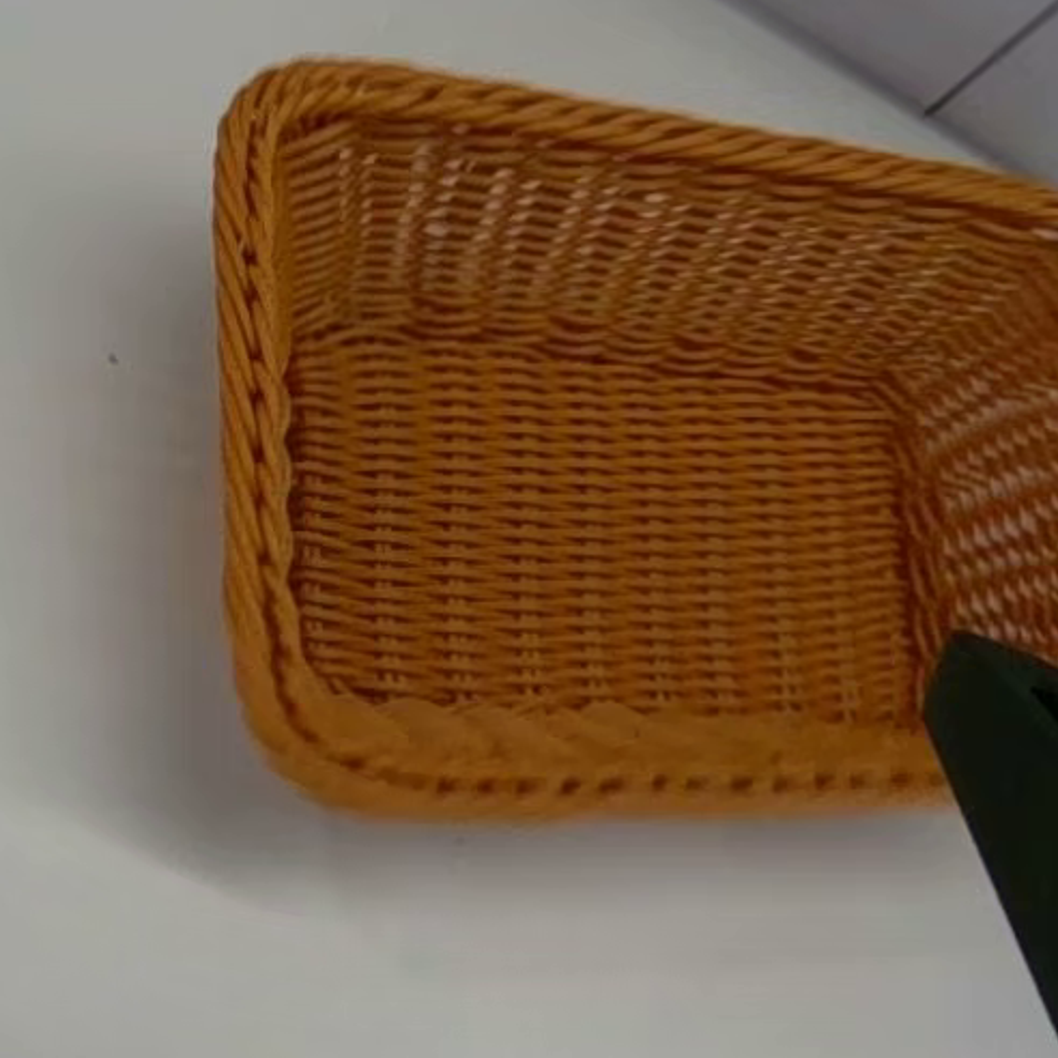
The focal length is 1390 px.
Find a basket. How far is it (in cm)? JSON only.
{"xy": [693, 433], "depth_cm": 47.2}
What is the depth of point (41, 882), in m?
0.38
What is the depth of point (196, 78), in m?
0.45
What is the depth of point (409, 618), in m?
0.43
